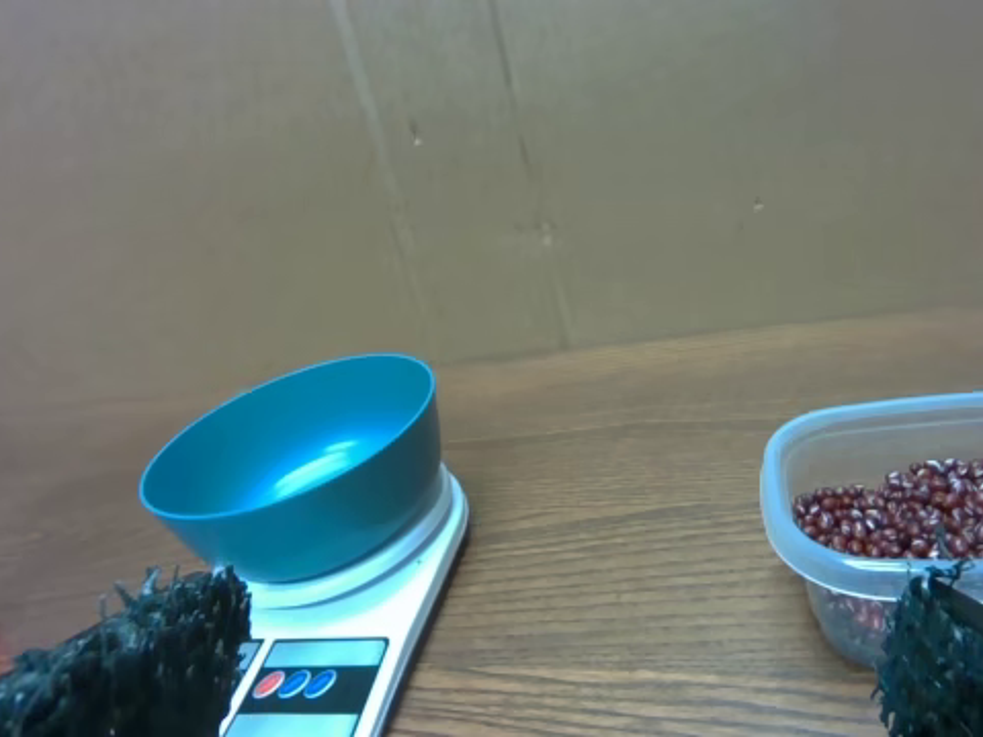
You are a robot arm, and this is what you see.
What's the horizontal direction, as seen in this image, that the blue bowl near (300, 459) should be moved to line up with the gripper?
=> Right.
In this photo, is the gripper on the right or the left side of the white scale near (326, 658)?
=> Right.
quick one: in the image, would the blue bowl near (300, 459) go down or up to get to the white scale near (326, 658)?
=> Down.
